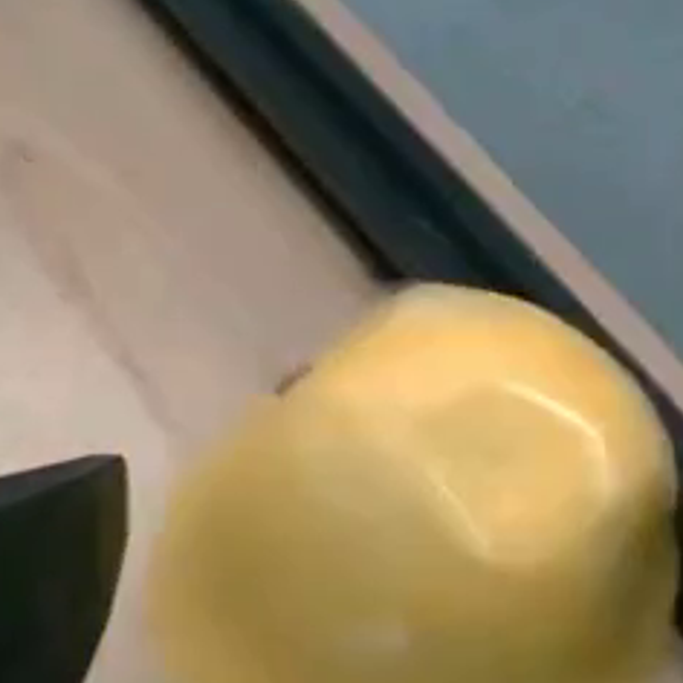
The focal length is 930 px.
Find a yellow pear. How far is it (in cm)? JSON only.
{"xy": [415, 560], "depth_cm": 9.6}
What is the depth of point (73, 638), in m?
0.092
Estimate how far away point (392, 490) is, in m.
0.096
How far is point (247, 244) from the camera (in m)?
0.190
